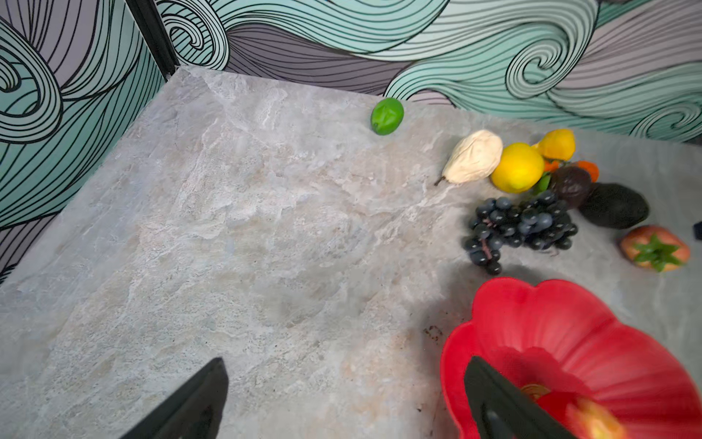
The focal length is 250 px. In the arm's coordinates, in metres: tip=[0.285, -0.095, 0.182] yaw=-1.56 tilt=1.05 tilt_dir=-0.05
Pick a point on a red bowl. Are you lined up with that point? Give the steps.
Red bowl: pixel (544, 331)
Where the gripper would land if it went straight down: (327, 383)
Offset right in the image ≈ 0.245 m
Offset up in the image ≈ 0.046 m
Image right, in the arm's axes = (cos(yaw), sin(yaw)) = (cos(-1.56), sin(-1.56)) = (0.011, -1.000)
Image up, in the arm's axes = (-sin(yaw), cos(yaw)) = (1.000, 0.011)
Move = offset right × image right + offset up × image up = 0.245 × (0.011, -1.000) + 0.046 × (1.000, 0.011) = (0.049, -0.244) m
New position = tip + move = (0.285, -0.095) + (0.049, -0.244) = (0.334, -0.339) m
Distance to move = √(0.049² + (-0.244)²) = 0.249 m
Lined up (within 0.02 m)? 0.249 ≥ 0.02, so no
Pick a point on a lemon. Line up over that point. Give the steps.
Lemon: pixel (517, 172)
Where the gripper would land if it went straight down: (327, 383)
Offset right in the image ≈ 0.280 m
Offset up in the image ≈ 0.256 m
Image right, in the arm's axes = (cos(yaw), sin(yaw)) = (cos(-1.56), sin(-1.56)) = (0.011, -1.000)
Image up, in the arm's axes = (-sin(yaw), cos(yaw)) = (1.000, 0.011)
Move = offset right × image right + offset up × image up = 0.280 × (0.011, -1.000) + 0.256 × (1.000, 0.011) = (0.259, -0.277) m
New position = tip + move = (0.285, -0.095) + (0.259, -0.277) = (0.544, -0.372) m
Distance to move = √(0.259² + (-0.277)²) = 0.379 m
Lined up before the move (within 0.02 m)? 0.379 ≥ 0.02, so no
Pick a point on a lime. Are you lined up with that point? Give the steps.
Lime: pixel (388, 112)
Where the gripper would land if it went straight down: (327, 383)
Offset right in the image ≈ 0.087 m
Offset up in the image ≈ 0.363 m
Image right, in the arm's axes = (cos(yaw), sin(yaw)) = (cos(-1.56), sin(-1.56)) = (0.011, -1.000)
Image up, in the arm's axes = (-sin(yaw), cos(yaw)) = (1.000, 0.011)
Move = offset right × image right + offset up × image up = 0.087 × (0.011, -1.000) + 0.363 × (1.000, 0.011) = (0.364, -0.083) m
New position = tip + move = (0.285, -0.095) + (0.364, -0.083) = (0.649, -0.178) m
Distance to move = √(0.364² + (-0.083)²) = 0.373 m
Lined up (within 0.02 m)? 0.373 ≥ 0.02, so no
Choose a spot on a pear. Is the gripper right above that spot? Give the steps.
Pear: pixel (476, 154)
Where the gripper would land if it went straight down: (327, 383)
Offset right in the image ≈ 0.211 m
Offset up in the image ≈ 0.273 m
Image right, in the arm's axes = (cos(yaw), sin(yaw)) = (cos(-1.56), sin(-1.56)) = (0.011, -1.000)
Image up, in the arm's axes = (-sin(yaw), cos(yaw)) = (1.000, 0.011)
Move = offset right × image right + offset up × image up = 0.211 × (0.011, -1.000) + 0.273 × (1.000, 0.011) = (0.275, -0.208) m
New position = tip + move = (0.285, -0.095) + (0.275, -0.208) = (0.560, -0.303) m
Distance to move = √(0.275² + (-0.208)²) = 0.345 m
Lined up (within 0.02 m)? 0.345 ≥ 0.02, so no
